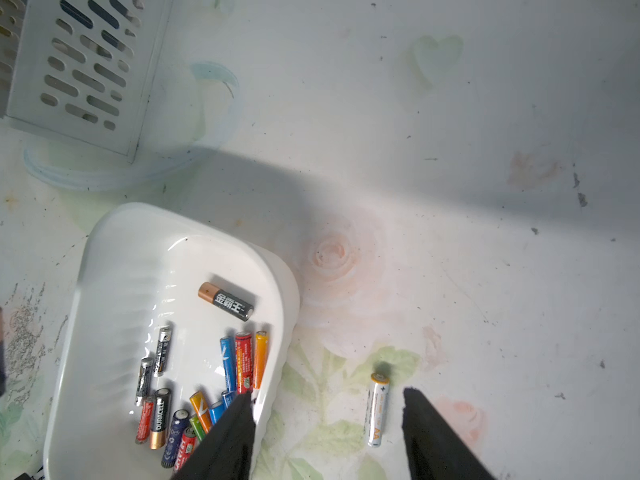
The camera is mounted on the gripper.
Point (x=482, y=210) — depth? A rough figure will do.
0.20 meters.
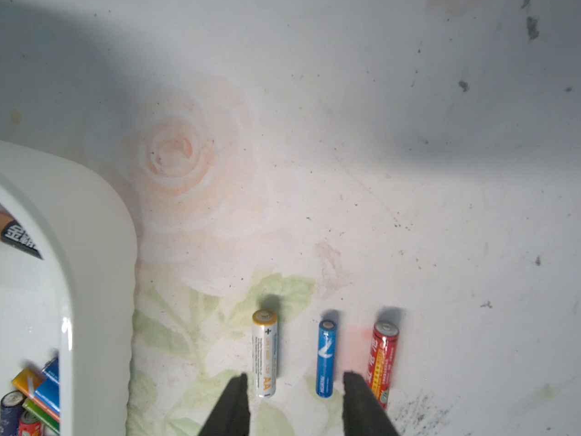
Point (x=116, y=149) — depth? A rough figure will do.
0.16 meters.
